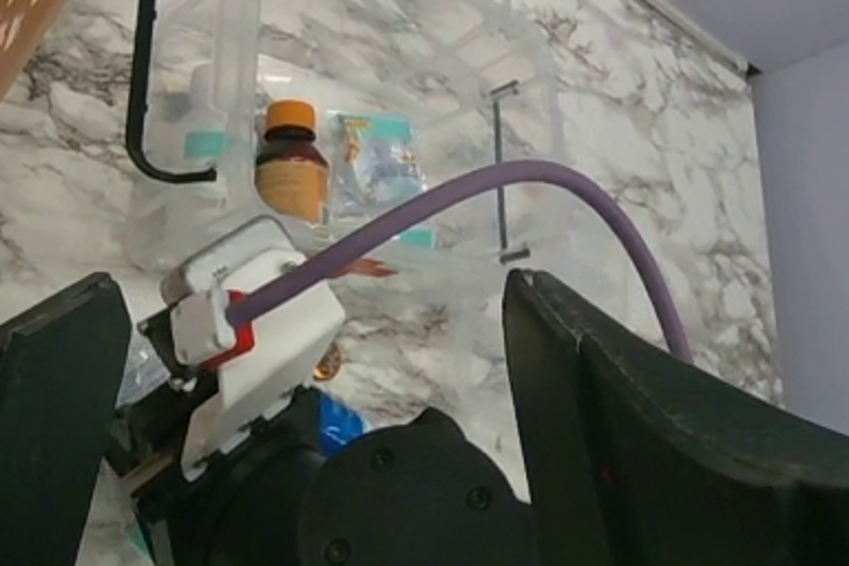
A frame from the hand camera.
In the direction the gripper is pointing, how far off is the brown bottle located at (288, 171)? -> 22.8 centimeters.
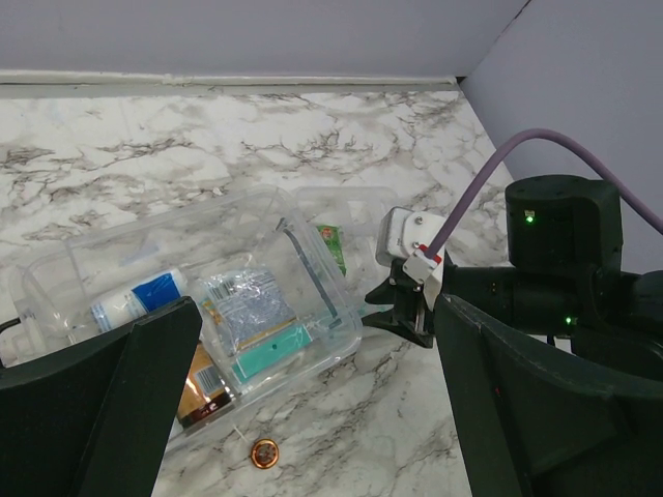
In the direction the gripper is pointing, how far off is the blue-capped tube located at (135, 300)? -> 12.1 centimeters.
